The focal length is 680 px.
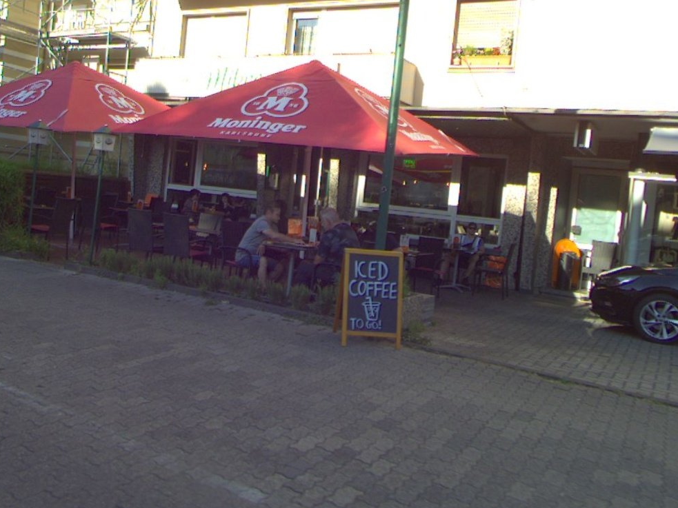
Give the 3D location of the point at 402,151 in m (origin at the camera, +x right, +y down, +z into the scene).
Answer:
(0.66, -1.05, 7.28)

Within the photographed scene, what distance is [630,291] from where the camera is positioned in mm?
9501

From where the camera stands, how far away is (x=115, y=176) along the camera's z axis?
17709mm

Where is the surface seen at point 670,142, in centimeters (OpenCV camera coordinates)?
(436, -144, 950)

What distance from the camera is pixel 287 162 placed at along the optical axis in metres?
15.8

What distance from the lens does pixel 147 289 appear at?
781 centimetres

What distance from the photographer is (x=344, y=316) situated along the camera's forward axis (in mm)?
6189

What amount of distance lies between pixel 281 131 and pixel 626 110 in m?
6.06

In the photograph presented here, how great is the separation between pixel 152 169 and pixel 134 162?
53 cm

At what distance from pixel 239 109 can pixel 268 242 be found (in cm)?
187

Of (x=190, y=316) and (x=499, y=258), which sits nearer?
(x=190, y=316)

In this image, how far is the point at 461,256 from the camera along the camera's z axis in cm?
1309

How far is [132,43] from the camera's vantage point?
1690 centimetres

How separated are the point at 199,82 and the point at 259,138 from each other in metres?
5.93

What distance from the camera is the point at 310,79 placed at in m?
9.10

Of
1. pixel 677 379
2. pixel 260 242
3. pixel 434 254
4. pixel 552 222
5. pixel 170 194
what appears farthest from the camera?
pixel 170 194

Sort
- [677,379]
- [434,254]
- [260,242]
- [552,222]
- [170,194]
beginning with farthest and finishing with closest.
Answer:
[170,194]
[552,222]
[434,254]
[260,242]
[677,379]

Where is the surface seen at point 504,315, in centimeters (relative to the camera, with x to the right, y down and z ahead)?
(241, 86, 1047)

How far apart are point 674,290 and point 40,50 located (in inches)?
677

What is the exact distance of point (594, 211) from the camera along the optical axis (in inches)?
544

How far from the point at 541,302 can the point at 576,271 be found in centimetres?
176

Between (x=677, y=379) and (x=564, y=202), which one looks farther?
(x=564, y=202)
